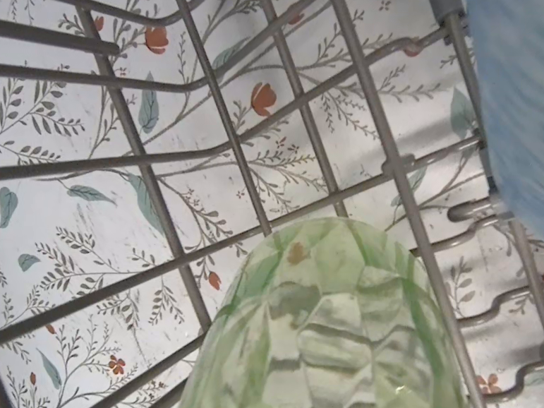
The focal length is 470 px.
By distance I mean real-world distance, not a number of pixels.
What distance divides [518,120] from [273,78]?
185 millimetres

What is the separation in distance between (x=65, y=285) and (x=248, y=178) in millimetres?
194

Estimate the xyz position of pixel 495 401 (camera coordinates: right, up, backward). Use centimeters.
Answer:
(10.8, -8.9, -21.1)

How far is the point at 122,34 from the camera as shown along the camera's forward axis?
294 millimetres

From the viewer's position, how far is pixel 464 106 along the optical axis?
207 mm

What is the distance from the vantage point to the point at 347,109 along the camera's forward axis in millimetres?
234

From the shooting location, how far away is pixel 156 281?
305mm

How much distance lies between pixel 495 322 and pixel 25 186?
1.028 feet

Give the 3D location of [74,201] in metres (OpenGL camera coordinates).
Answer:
(-0.128, 0.000, -0.330)

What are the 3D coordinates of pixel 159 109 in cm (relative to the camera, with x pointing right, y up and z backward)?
(-6.3, 5.0, -28.9)

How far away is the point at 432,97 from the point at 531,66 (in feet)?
0.529

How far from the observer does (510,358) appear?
20.8 cm

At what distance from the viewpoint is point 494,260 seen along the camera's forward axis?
20.7cm

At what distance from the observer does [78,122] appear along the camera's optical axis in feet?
1.046

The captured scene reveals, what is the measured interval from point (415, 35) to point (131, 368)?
26.3 centimetres

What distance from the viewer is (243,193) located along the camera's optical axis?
269mm

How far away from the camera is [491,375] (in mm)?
213

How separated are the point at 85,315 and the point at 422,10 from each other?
27.9 cm
